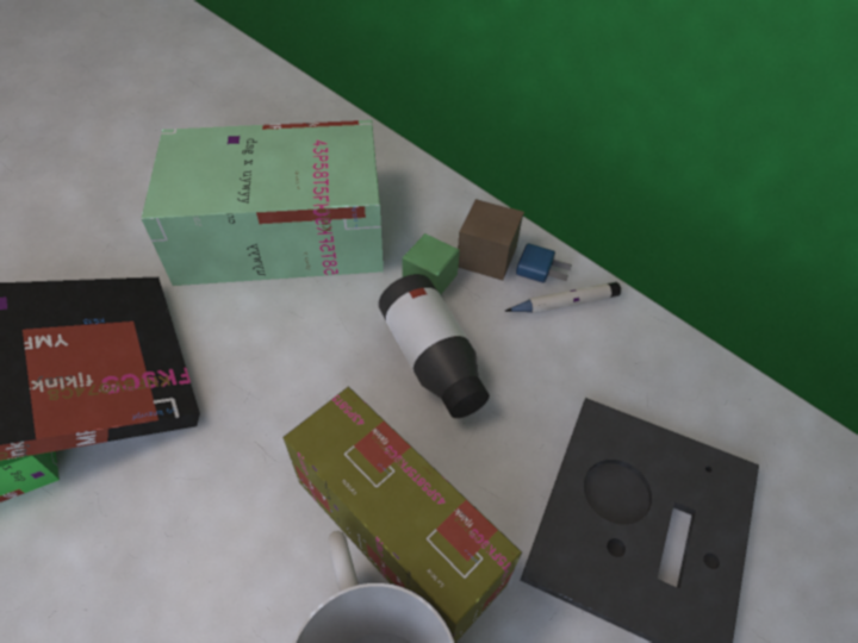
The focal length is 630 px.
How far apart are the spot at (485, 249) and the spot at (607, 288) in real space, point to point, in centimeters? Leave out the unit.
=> 10.2
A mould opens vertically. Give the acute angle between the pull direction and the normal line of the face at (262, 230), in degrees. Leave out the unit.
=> 90
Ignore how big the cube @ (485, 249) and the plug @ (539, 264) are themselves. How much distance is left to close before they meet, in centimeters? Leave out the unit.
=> 0.8
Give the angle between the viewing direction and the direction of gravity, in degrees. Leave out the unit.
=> 37
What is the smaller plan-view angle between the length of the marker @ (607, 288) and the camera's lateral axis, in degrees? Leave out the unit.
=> 15
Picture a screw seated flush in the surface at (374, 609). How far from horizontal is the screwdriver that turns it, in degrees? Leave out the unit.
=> 5
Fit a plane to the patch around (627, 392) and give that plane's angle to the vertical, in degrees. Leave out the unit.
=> 90
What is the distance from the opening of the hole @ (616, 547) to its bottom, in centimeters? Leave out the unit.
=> 0.7
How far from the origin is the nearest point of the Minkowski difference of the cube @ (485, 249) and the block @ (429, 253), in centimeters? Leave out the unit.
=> 0.8
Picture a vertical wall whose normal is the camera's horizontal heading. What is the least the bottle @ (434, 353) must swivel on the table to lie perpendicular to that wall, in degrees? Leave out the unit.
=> 27
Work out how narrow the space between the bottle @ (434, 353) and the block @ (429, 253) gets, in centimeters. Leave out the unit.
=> 0.5
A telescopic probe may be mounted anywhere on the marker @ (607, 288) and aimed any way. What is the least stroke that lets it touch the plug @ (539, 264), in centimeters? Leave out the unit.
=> 1.2
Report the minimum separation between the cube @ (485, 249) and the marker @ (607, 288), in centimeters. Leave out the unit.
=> 3.0
